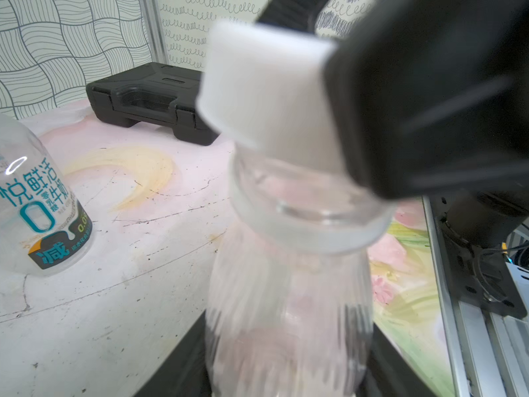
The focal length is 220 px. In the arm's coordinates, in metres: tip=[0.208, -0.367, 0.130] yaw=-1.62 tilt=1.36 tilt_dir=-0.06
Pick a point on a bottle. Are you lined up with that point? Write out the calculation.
Bottle: at (29, 222)
Where the gripper would land if lowered straight down: (273, 393)
Offset right in the image ≈ -0.202 m
Offset up in the image ≈ 0.082 m
Image right, in the arm's axes = (cos(yaw), sin(yaw)) = (cos(-1.62), sin(-1.62)) = (-0.049, -0.999)
Image up, in the arm's axes = (-sin(yaw), cos(yaw)) = (0.999, -0.049)
Move = offset right × image right + offset up × image up = -0.202 × (-0.049, -0.999) + 0.082 × (0.999, -0.049) = (0.092, 0.198) m
Target = tip + move = (0.208, -0.367) + (0.092, 0.198) = (0.300, -0.169) m
Length of the move = √(0.092² + 0.198²) = 0.218 m
Lined up (within 0.02 m)? 0.218 ≥ 0.02, so no
